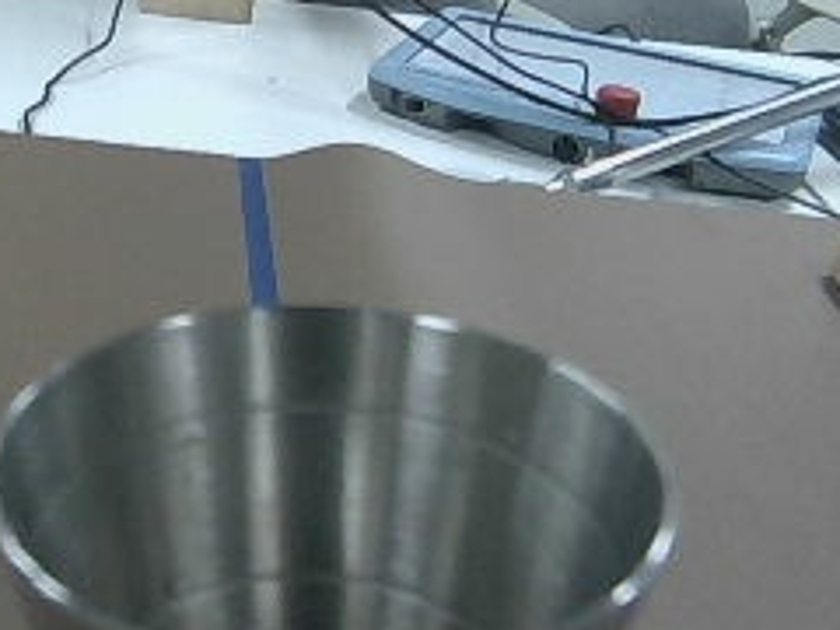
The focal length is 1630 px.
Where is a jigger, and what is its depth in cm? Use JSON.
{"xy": [327, 565], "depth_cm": 22.0}
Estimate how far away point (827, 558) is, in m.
0.465
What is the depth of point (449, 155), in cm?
106.7
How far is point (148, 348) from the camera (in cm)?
21.8
